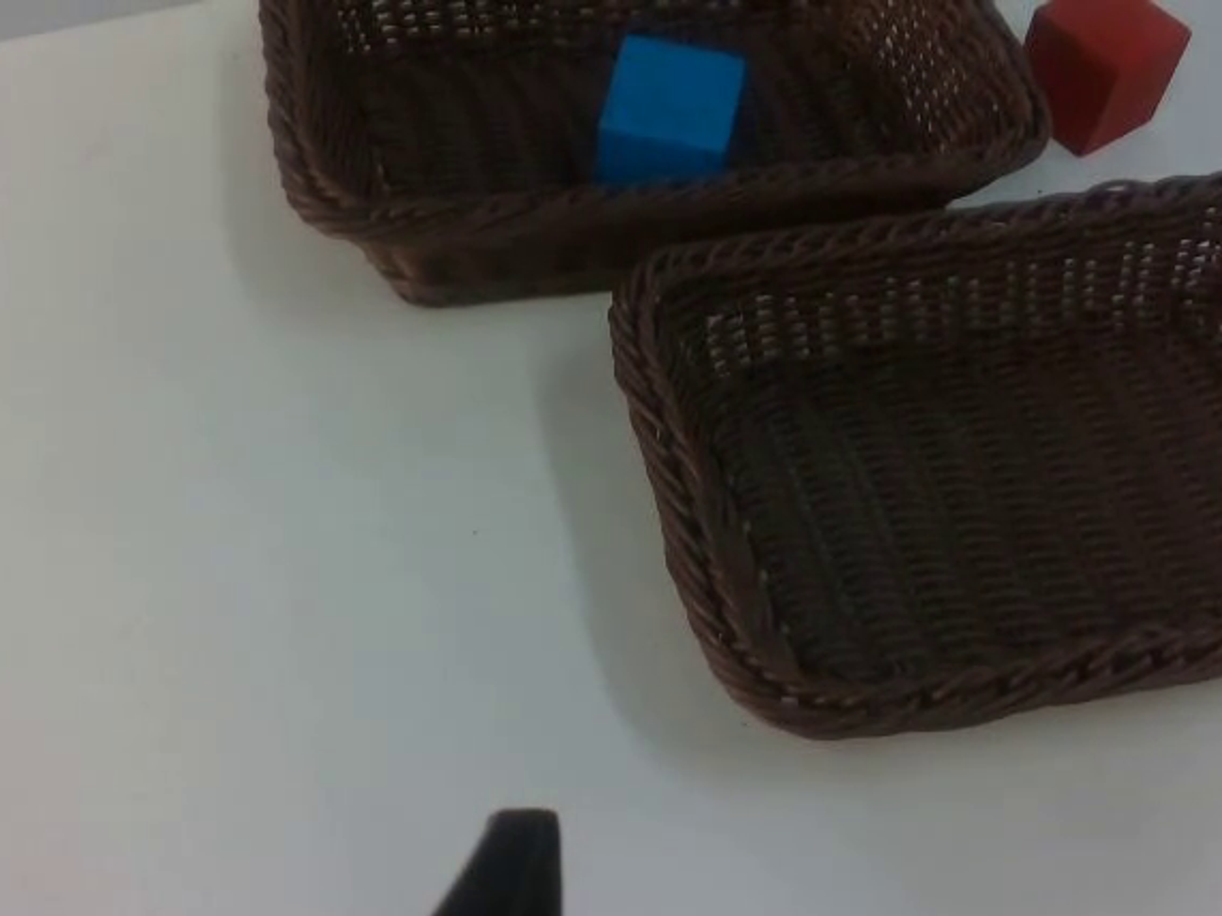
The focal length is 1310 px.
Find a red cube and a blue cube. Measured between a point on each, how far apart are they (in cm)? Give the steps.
Red cube: pixel (1103, 54), depth ~ 56.0 cm
Blue cube: pixel (675, 95), depth ~ 50.1 cm
Difference across the image ~ 18.7 cm
Depth difference = 56.0 - 50.1 = 5.9 cm
Straight-line distance = sqrt(difference across the image**2 + depth difference**2) = sqrt(18.7**2 + 5.9**2) = 19.6 cm
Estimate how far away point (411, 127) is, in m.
0.560
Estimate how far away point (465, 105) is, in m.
0.569
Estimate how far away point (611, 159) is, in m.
0.506
